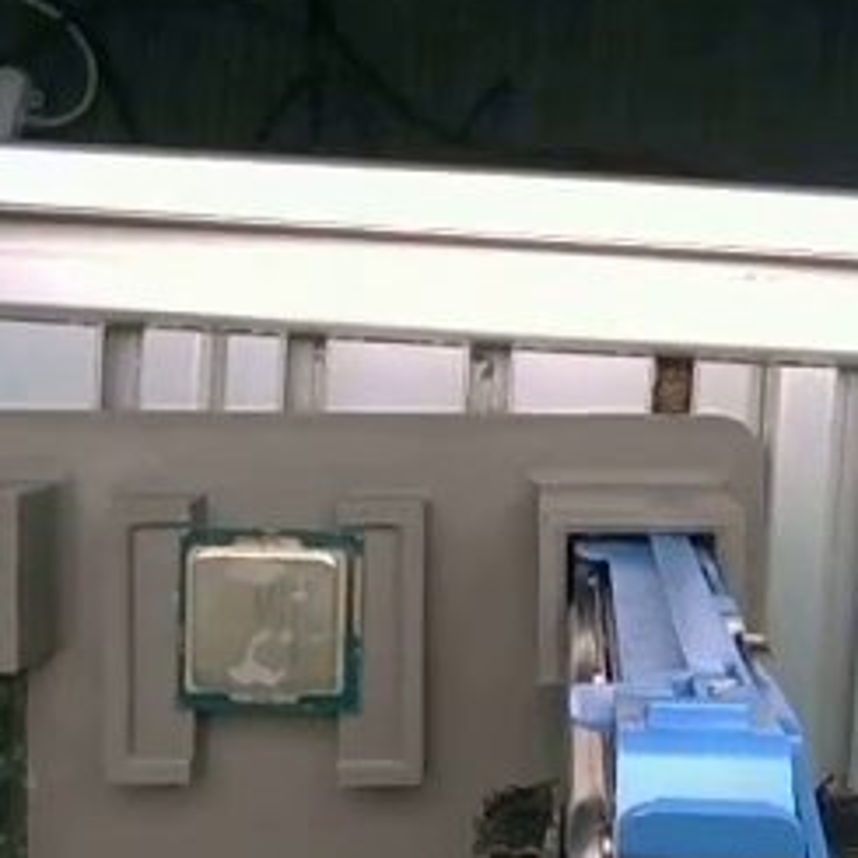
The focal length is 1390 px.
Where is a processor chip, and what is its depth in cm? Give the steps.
Location: (274, 635)
Edge pixels: (183, 619), (355, 619)
Apparent size = 355 - 183 = 172 px
Physical size ≈ 3.5 cm
Distance from the camera = focal length * physical size / apparent size = 1390 * 3.5 / 172 = 28.3 cm
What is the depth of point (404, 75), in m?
1.100
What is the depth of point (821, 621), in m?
0.301
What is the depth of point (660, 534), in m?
0.253
